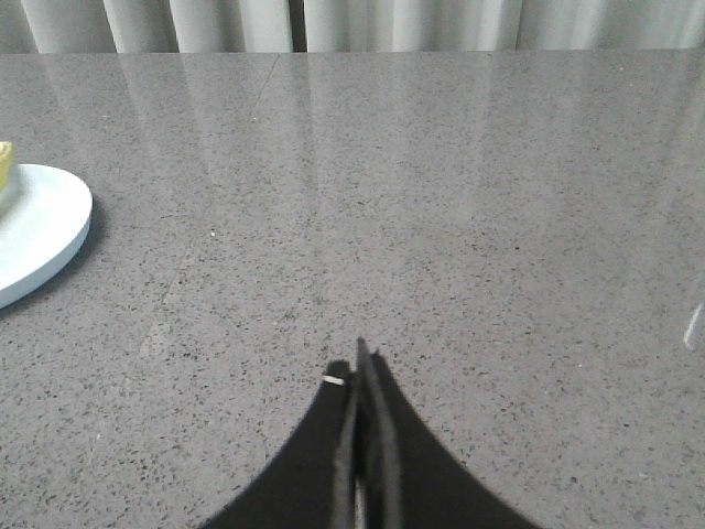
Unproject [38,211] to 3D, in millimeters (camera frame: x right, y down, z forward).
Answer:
(-244, -32, 429)

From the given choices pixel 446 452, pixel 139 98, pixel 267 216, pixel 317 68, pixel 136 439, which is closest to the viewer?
pixel 446 452

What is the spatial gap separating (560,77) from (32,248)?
0.557 meters

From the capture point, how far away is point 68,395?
294mm

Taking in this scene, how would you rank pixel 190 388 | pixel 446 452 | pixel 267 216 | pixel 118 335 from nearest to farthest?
pixel 446 452, pixel 190 388, pixel 118 335, pixel 267 216

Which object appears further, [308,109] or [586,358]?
[308,109]

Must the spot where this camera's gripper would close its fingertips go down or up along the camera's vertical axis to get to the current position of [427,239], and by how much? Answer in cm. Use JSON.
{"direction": "up", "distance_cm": 4.1}

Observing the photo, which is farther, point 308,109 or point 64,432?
point 308,109

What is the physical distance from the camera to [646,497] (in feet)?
0.793

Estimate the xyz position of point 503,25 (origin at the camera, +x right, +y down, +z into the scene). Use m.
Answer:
(0.196, -0.285, 0.690)

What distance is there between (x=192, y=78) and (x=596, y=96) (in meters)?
0.457

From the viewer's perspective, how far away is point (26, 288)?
352mm

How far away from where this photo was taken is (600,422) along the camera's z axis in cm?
27.2

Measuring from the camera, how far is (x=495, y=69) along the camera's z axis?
0.647 metres

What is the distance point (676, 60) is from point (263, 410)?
2.137 ft

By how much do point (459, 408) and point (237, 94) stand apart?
1.503ft

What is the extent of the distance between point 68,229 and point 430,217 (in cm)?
26.7

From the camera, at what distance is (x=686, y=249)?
1.229ft

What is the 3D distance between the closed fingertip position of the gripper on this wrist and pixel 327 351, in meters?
0.199

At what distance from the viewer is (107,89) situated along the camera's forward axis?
0.630 metres

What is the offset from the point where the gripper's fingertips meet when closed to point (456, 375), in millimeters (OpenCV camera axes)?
(56, 36, 180)

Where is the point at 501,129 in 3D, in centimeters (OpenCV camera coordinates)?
(14.7, -11.8, 52.5)

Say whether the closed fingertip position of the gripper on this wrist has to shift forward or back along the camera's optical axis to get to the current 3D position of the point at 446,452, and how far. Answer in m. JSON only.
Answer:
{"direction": "back", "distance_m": 0.038}

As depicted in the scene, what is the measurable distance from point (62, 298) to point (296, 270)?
0.152m

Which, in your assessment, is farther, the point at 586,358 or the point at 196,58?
the point at 196,58

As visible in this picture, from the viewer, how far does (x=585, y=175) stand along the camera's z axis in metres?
0.453

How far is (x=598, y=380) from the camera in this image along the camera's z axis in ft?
0.956
